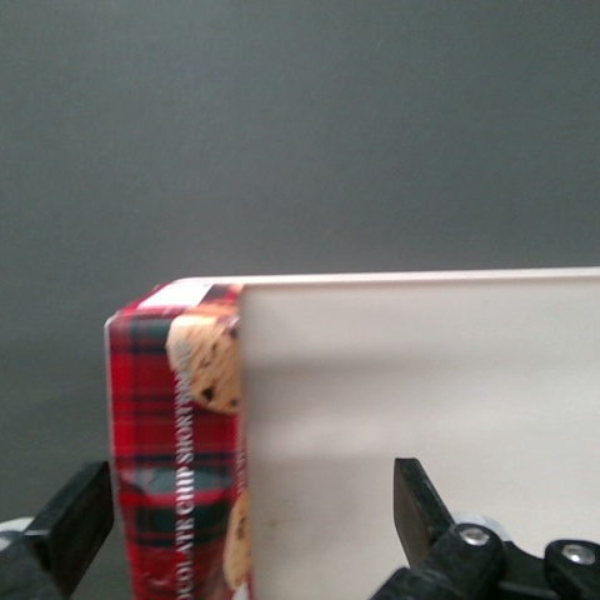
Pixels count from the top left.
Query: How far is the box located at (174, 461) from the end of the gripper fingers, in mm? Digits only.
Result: 37
